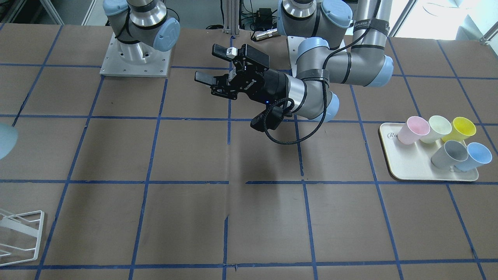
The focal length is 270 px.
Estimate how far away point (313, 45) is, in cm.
63.0
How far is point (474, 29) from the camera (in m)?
2.39
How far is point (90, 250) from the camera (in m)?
0.74
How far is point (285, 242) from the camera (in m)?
0.77
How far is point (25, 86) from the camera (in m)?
1.00
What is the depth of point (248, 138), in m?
0.94
